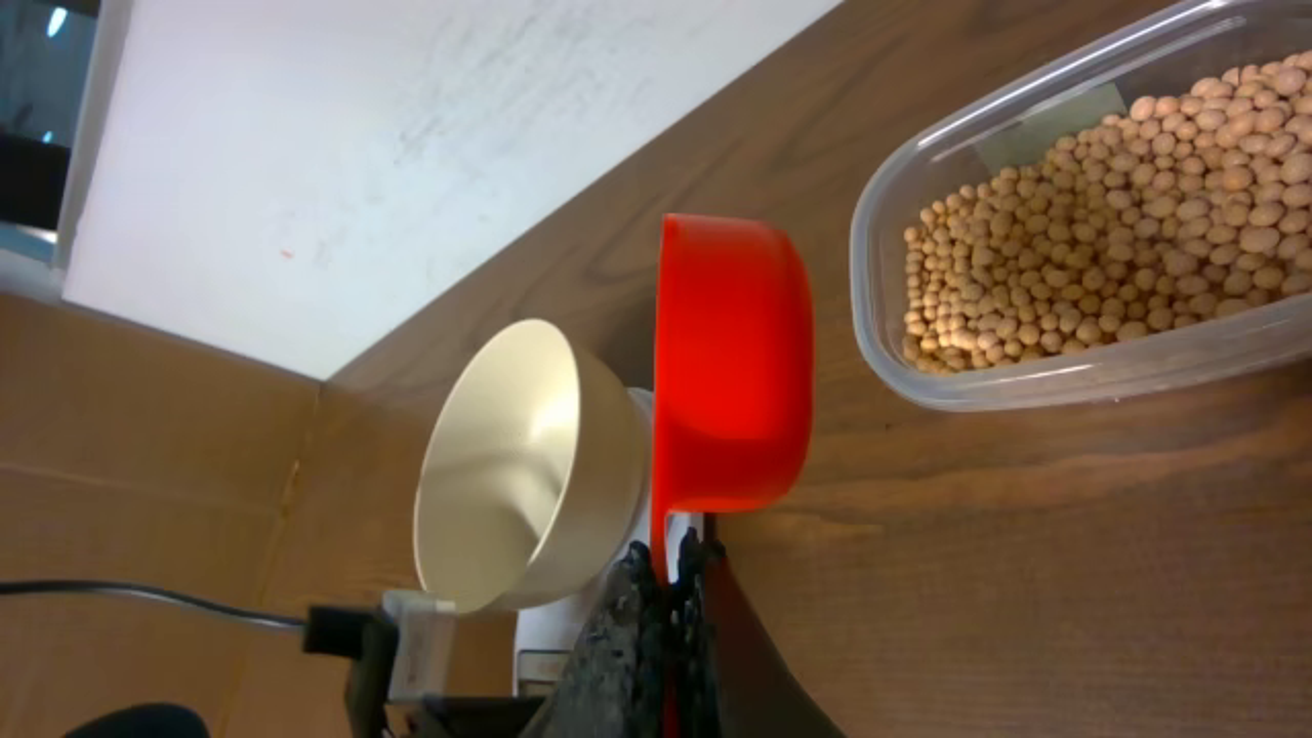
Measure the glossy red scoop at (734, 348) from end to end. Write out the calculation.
True size: about 4.2 cm
Endpoints: (731, 510), (737, 219)
Size in pixels = sqrt((737 - 731)^2 + (510 - 219)^2) = 291 px
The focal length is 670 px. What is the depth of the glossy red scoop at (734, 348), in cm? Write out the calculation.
Depth = focal length * true size / size in pixels = 670 * 4.2 / 291 = 9.7 cm
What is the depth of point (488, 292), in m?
0.709
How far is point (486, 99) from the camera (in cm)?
53.6
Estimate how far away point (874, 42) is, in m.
0.405
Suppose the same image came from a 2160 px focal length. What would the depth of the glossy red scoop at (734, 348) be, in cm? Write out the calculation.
Depth = focal length * true size / size in pixels = 2160 * 4.2 / 291 = 31.2 cm
